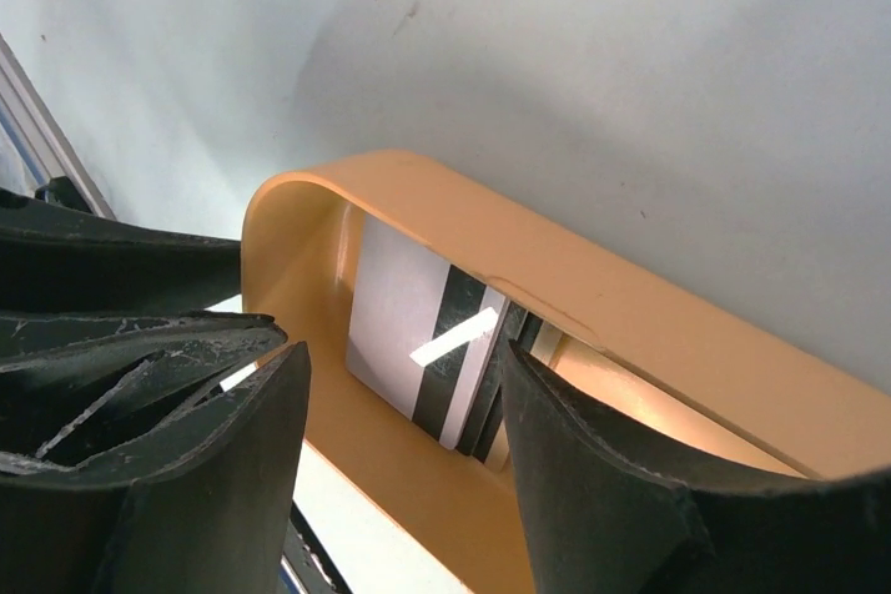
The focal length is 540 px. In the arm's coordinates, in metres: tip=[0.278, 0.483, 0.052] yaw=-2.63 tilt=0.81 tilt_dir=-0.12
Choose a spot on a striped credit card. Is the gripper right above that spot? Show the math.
Striped credit card: at (433, 322)
Going straight down, the gripper lands at: (451, 325)
Error right in the image ≈ -0.007 m
Error up in the image ≈ -0.001 m
Image right, in the arm's axes = (cos(yaw), sin(yaw)) = (cos(-2.63), sin(-2.63)) = (-0.872, -0.490)
Image up, in the arm's axes = (-sin(yaw), cos(yaw)) = (0.490, -0.872)
Move = error right × image right + error up × image up = -0.007 × (-0.872, -0.490) + (-0.001) × (0.490, -0.872) = (0.006, 0.004) m
Target = tip + move = (0.278, 0.483) + (0.006, 0.004) = (0.284, 0.487) m
Distance to move = √(0.006² + 0.004²) = 0.007 m
Lined up (within 0.02 m)? 0.007 < 0.02, so yes
